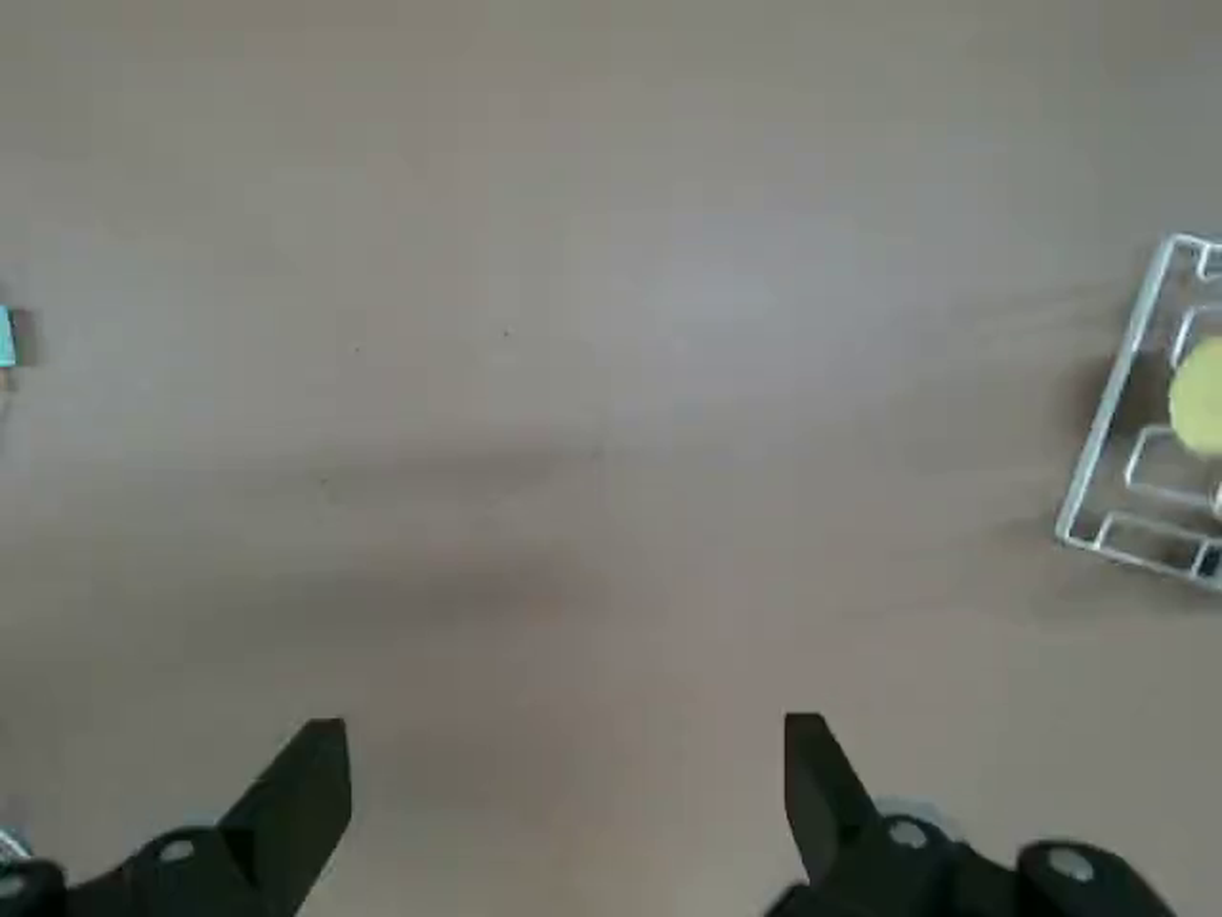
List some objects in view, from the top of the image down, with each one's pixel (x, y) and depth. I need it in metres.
1. light blue object: [8, 350]; 0.515 m
2. white wire rack: [1137, 497]; 0.540 m

